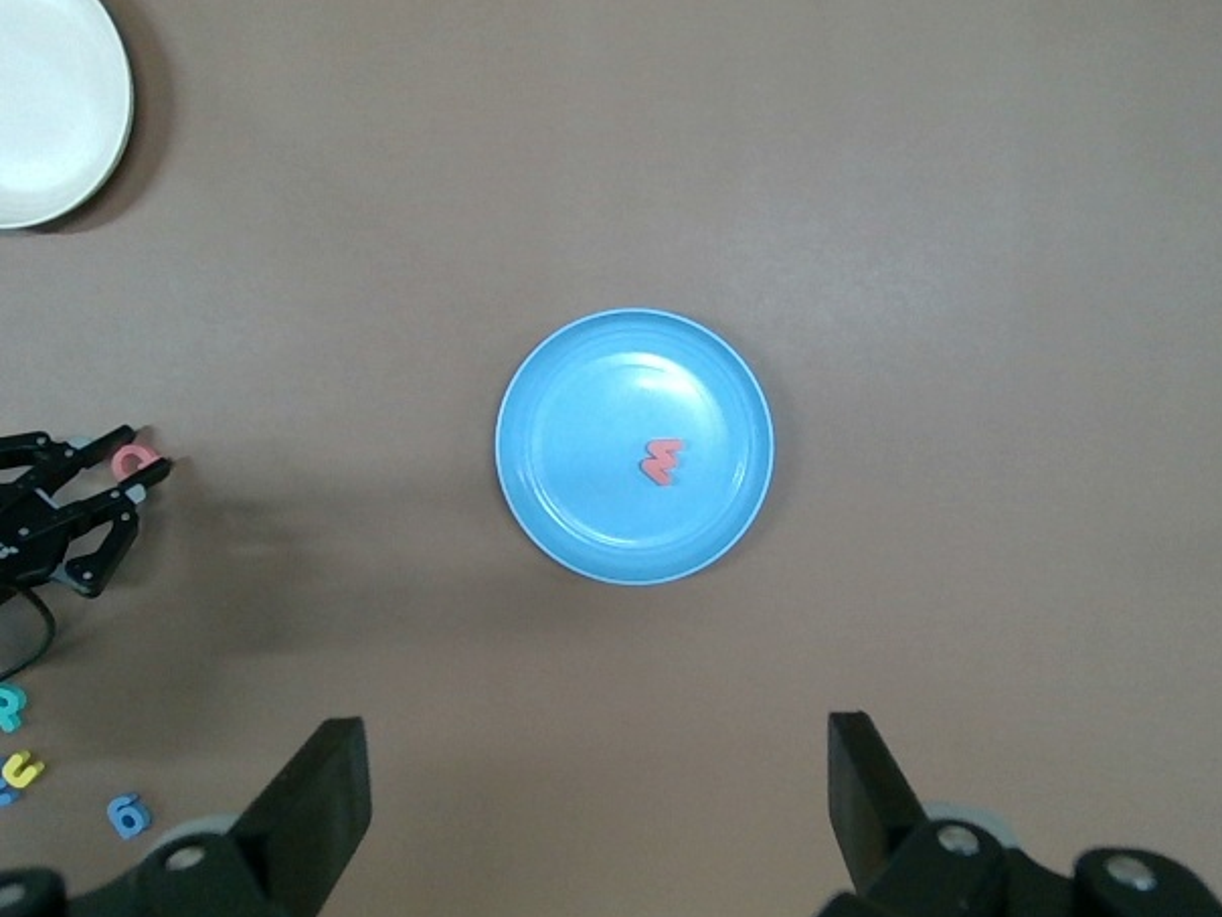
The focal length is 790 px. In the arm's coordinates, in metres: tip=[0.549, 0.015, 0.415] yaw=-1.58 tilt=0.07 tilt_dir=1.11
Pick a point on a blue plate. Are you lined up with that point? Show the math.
Blue plate: at (636, 426)
Where the gripper would land: (668, 474)
Offset right in the image ≈ -0.022 m
Offset up in the image ≈ 0.036 m
Image right, in the arm's axes = (cos(yaw), sin(yaw)) = (cos(-1.58), sin(-1.58)) = (-0.009, -1.000)
Image up, in the arm's axes = (-sin(yaw), cos(yaw)) = (1.000, -0.009)
Move = offset right * image right + offset up * image up = -0.022 * (-0.009, -1.000) + 0.036 * (1.000, -0.009) = (0.036, 0.022) m
Target = tip + move = (0.549, 0.015) + (0.036, 0.022) = (0.585, 0.037) m
Distance to move = sqrt(0.036^2 + 0.022^2) = 0.042 m
Lined up (within 0.02 m)? 0.042 >= 0.02, so no
